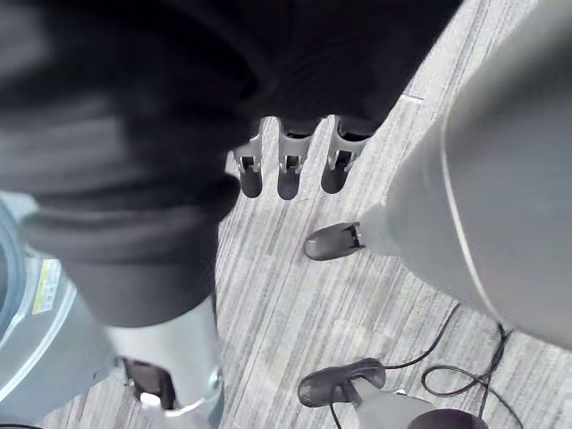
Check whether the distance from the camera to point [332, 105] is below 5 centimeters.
no

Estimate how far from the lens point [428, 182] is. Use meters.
0.153 meters

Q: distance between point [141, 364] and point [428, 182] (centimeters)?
15.7 centimeters

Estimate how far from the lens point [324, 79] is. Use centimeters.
6.9 centimeters

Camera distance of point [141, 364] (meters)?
0.069 meters

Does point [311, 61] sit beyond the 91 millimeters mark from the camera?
no

